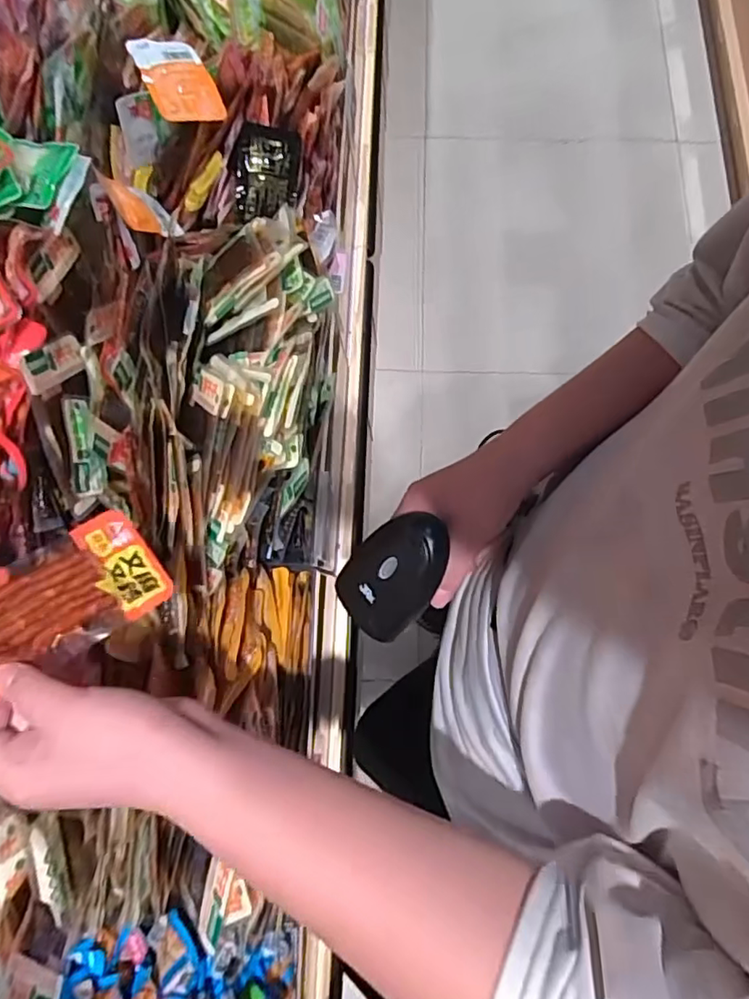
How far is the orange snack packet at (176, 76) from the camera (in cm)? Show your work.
Edges: (126, 42), (224, 120)
Physical size ~ 13.5 cm
Size in the image = sqrt((224 - 126)**2 + (120 - 42)**2) = 125 px
Focal length ~ 570 px
Distance from the camera = focal length * physical size / size in the image = 570 * 13.5 / 125 = 61.6 cm
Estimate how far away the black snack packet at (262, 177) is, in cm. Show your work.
Edges: (247, 121), (247, 221)
Physical size ~ 11.7 cm
Size in the image = 221 - 121 = 100 px
Distance from the camera = focal length * physical size / size in the image = 570 * 11.7 / 100 = 66.7 cm
